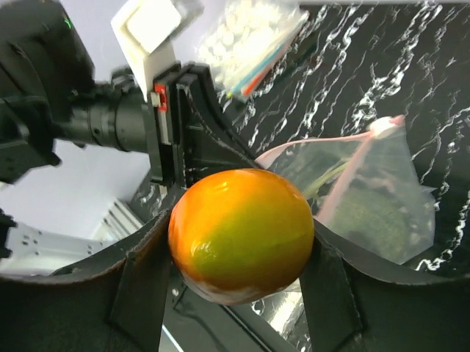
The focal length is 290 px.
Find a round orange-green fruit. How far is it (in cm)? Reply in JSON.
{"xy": [240, 232], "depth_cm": 9.9}
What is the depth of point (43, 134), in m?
0.24
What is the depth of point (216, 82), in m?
0.83
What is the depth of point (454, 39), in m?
0.52
